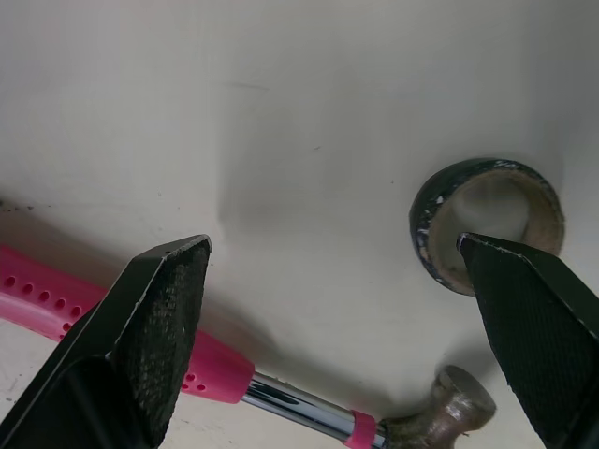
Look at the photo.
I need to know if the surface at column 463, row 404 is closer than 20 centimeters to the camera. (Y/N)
Y.
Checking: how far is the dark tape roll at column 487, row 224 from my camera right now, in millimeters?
106 millimeters.
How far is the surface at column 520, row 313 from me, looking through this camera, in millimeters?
74 millimeters.
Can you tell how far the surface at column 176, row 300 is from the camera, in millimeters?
78 millimeters.
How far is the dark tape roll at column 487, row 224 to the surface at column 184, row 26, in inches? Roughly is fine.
4 inches.
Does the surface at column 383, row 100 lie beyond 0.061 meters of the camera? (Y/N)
Y.
